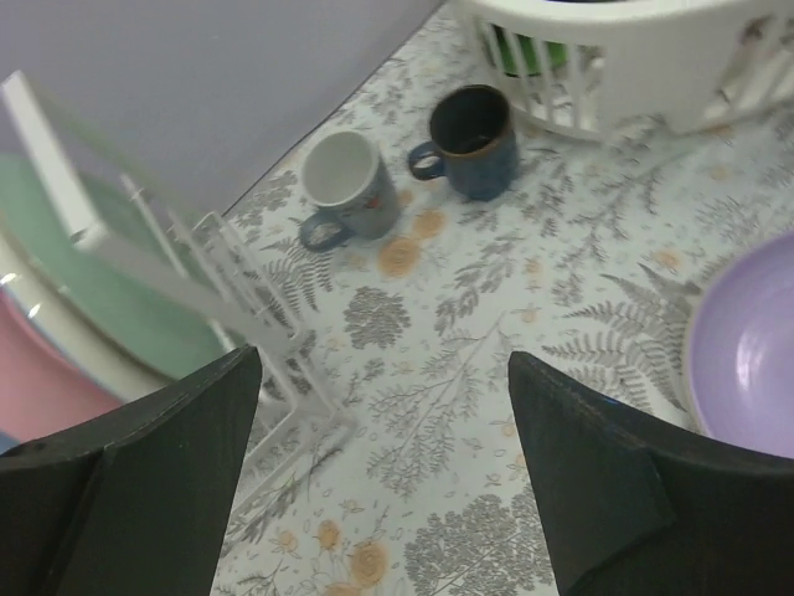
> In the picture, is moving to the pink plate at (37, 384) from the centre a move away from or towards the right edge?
Away from.
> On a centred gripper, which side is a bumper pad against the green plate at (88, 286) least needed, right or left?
Right.
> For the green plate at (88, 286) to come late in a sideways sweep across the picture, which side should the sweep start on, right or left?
Right.
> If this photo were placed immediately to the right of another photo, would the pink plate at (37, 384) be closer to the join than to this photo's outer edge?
Yes.
